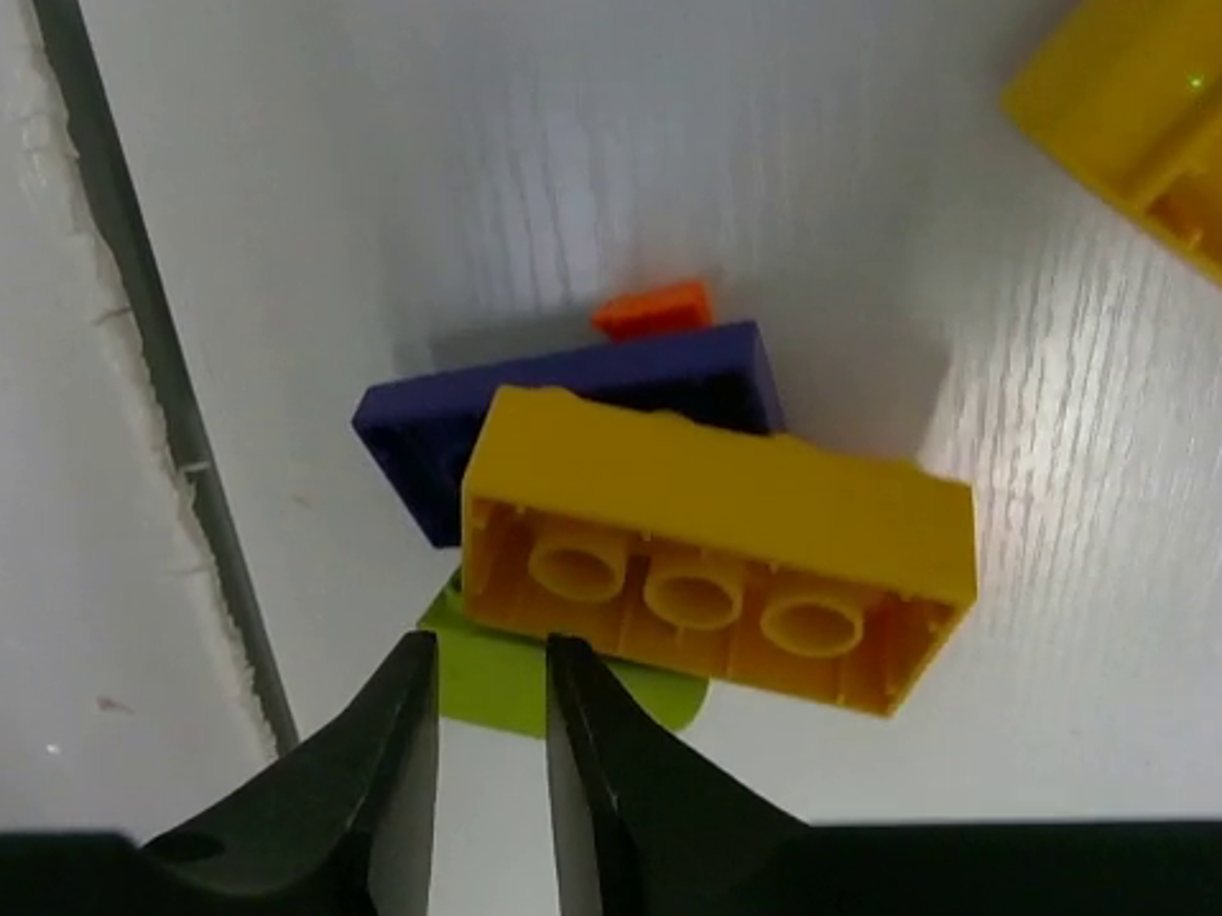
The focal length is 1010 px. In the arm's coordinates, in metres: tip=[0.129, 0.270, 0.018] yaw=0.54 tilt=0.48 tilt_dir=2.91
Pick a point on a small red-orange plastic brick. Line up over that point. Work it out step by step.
Small red-orange plastic brick: at (639, 315)
Spot straight below the gripper: (499, 642)
Error right in the picture ≈ 0.012 m
Error up in the picture ≈ 0.043 m
Picture right, in the arm's axes = (cos(yaw), sin(yaw)) = (cos(0.54), sin(0.54)) = (0.858, 0.514)
Picture up, in the arm's axes = (-sin(yaw), cos(yaw)) = (-0.514, 0.858)
Move = error right × picture right + error up × picture up = 0.012 × (0.858, 0.514) + 0.043 × (-0.514, 0.858) = (-0.012, 0.043) m
New position = tip + move = (0.129, 0.270) + (-0.012, 0.043) = (0.117, 0.313) m
Length of the move = √((-0.012)² + 0.043²) = 0.045 m
Lined up to begin with (within 0.02 m)? 0.045 ≥ 0.02, so no
